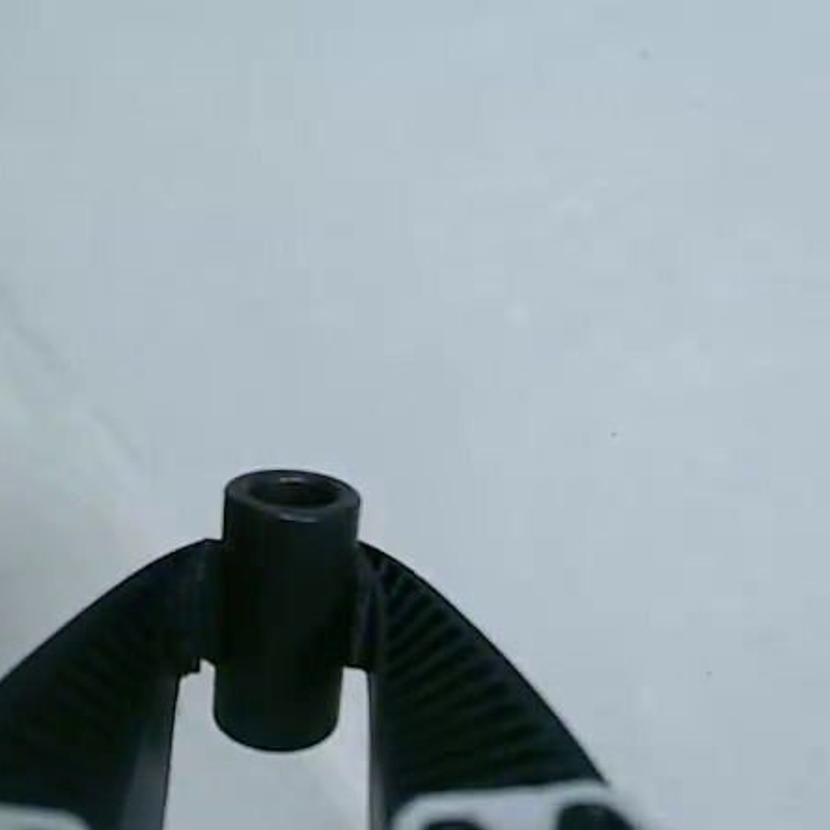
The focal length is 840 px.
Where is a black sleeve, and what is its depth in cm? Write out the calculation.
Position in the image: (286, 608)
Endpoints: (219, 603), (354, 619)
Span in the image = √((354 - 219)² + (619 - 603)²) = 136 px
Real span ≈ 2.1 cm
Distance = focal length · real span / span in the image = 840 · 2.1 / 136 = 13.0 cm
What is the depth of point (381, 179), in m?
0.304
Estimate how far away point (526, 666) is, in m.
0.292
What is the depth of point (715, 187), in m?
0.298
